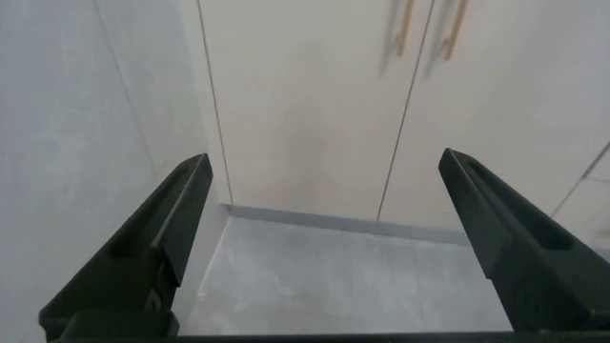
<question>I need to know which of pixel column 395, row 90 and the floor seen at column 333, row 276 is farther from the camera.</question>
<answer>the floor seen at column 333, row 276</answer>
